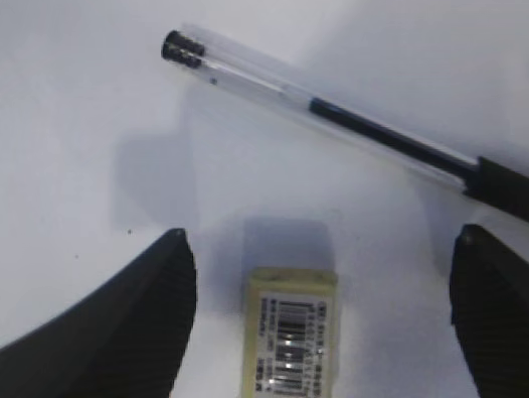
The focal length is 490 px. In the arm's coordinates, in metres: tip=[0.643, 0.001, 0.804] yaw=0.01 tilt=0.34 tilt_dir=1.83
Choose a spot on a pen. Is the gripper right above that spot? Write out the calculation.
Pen: pixel (402, 141)
Where the gripper would land: (321, 230)
Gap right in the image ≈ 0.020 m
Gap up in the image ≈ 0.024 m
Image right, in the arm's axes = (cos(yaw), sin(yaw)) = (cos(0.01), sin(0.01)) = (1.000, 0.010)
Image up, in the arm's axes = (-sin(yaw), cos(yaw)) = (-0.010, 1.000)
Move = gap right × image right + gap up × image up = 0.020 × (1.000, 0.010) + 0.024 × (-0.010, 1.000) = (0.020, 0.024) m
New position = tip + move = (0.643, 0.001) + (0.020, 0.024) = (0.663, 0.025) m
Distance to move = √(0.020² + 0.024²) = 0.031 m
Lined up (within 0.02 m)? 0.031 ≥ 0.02, so no
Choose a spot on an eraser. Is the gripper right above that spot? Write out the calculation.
Eraser: pixel (290, 332)
Where the gripper would land: (321, 230)
Gap right in the image ≈ -0.007 m
Gap up in the image ≈ -0.020 m
Image right, in the arm's axes = (cos(yaw), sin(yaw)) = (cos(0.01), sin(0.01)) = (1.000, 0.010)
Image up, in the arm's axes = (-sin(yaw), cos(yaw)) = (-0.010, 1.000)
Move = gap right × image right + gap up × image up = -0.007 × (1.000, 0.010) + (-0.020) × (-0.010, 1.000) = (-0.007, -0.020) m
New position = tip + move = (0.643, 0.001) + (-0.007, -0.020) = (0.636, -0.019) m
Distance to move = √((-0.007)² + (-0.020)²) = 0.021 m
Lined up (within 0.02 m)? 0.021 ≥ 0.02, so no
